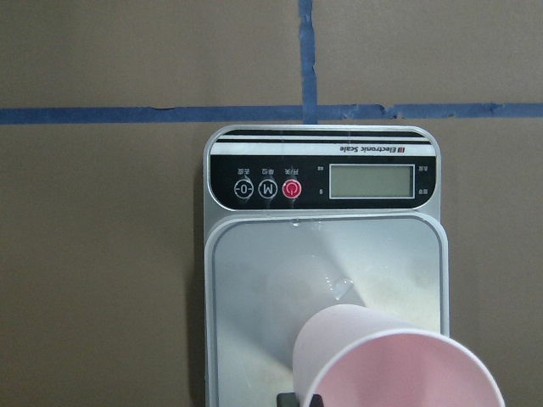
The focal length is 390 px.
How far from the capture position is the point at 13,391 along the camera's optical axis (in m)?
0.252

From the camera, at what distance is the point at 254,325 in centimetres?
22.5

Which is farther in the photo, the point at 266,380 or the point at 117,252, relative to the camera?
the point at 117,252

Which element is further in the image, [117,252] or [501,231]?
[501,231]

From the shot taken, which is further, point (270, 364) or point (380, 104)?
point (380, 104)

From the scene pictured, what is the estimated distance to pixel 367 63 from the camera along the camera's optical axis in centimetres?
26.5

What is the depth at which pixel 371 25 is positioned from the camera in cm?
26.4

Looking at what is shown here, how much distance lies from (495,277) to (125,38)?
298mm

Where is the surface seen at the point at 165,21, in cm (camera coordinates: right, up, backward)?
(-6.8, 11.8, -25.2)

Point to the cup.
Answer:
(399, 365)

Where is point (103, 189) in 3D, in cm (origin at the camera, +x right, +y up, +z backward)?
(-10.7, 1.0, -25.2)

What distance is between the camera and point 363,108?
0.872ft

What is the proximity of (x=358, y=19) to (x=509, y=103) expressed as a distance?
0.398ft

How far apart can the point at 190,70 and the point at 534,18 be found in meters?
0.243

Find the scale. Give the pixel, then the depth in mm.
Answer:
(271, 289), 226 mm

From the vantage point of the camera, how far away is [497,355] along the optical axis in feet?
0.923

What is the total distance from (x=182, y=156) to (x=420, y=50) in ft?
0.575

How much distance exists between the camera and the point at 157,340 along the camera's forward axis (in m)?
0.258

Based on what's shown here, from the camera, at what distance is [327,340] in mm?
187
